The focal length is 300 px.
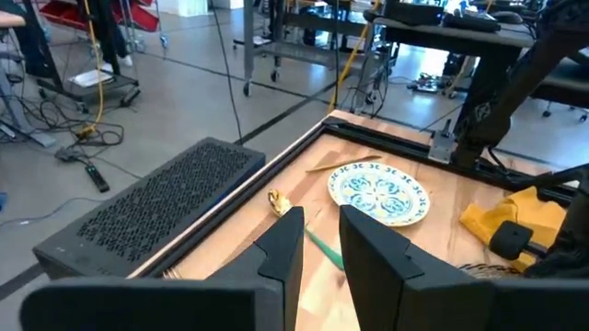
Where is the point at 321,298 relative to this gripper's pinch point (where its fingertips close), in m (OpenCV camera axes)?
(0.025, 0.165, 0.312)

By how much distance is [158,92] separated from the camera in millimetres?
2929

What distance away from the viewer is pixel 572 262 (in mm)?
362

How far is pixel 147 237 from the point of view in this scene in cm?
67.1

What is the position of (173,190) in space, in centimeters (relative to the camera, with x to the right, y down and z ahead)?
(-34.0, 6.2, 82.0)

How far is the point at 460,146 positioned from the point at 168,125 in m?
2.23

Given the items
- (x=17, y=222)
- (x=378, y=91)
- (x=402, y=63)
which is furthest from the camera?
(x=402, y=63)

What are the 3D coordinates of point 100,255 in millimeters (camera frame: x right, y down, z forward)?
(-414, 183, 623)

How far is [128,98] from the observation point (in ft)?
8.65

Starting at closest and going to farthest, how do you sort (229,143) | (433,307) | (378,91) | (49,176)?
(433,307) → (229,143) → (49,176) → (378,91)

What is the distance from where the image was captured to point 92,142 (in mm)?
2079

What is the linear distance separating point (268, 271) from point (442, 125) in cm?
314.9

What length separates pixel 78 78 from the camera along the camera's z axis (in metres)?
2.58

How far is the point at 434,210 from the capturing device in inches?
23.69

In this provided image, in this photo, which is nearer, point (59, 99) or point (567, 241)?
point (567, 241)

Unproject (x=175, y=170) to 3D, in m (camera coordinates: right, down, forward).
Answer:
(-0.368, 0.006, 0.901)

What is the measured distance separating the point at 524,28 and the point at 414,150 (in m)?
0.56

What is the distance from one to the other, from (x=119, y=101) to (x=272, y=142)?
59.91 inches

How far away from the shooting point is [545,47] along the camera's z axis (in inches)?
18.25

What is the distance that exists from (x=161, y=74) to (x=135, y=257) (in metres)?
3.20

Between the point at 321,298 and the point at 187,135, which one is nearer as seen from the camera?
the point at 321,298

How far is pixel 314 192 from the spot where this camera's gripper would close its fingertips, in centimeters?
51.3

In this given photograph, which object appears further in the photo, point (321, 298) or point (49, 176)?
point (49, 176)

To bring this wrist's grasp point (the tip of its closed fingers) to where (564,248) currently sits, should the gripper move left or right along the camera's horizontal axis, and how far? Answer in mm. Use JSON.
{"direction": "right", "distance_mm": 327}

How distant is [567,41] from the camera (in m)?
0.45

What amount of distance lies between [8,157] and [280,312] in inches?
101.36

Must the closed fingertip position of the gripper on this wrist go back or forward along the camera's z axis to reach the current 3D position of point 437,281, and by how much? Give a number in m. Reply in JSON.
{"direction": "back", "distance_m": 0.053}
